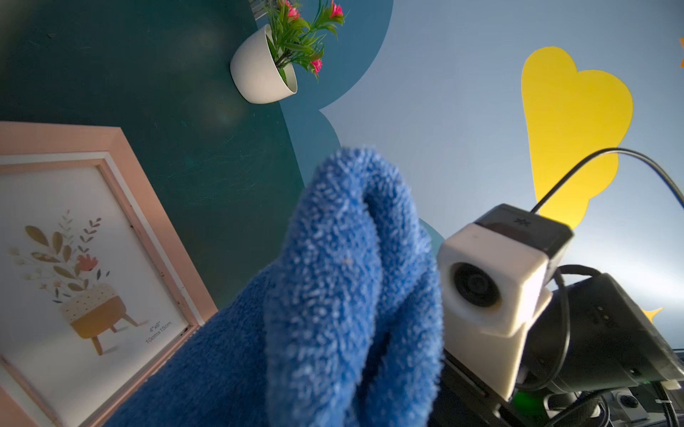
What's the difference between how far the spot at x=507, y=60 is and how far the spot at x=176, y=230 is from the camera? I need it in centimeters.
approx. 21.7 cm
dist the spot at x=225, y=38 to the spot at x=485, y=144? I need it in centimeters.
approx. 50.6 cm
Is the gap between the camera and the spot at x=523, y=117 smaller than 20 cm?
no
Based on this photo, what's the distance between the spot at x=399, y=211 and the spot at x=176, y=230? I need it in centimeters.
approx. 24.8 cm
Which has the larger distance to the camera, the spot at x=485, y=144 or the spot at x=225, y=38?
the spot at x=485, y=144
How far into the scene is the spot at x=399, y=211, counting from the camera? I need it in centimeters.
approx. 6.0 cm
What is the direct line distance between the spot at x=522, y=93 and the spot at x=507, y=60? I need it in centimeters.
approx. 6.4 cm
